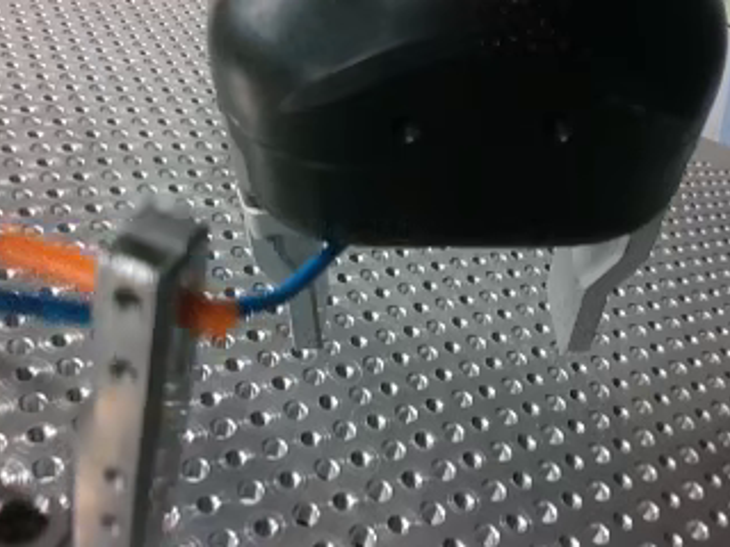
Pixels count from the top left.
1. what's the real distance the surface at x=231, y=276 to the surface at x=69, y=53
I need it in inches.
Roughly 9.4 inches in a straight line.
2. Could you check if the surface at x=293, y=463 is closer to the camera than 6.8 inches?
No.
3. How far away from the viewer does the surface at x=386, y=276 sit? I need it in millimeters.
Close to 349 millimeters.
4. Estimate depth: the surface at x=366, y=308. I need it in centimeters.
The camera is 32.5 centimeters from the surface at x=366, y=308.
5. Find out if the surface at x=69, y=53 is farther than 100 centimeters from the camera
No.
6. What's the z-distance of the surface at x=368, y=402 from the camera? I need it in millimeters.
Around 279 millimeters.
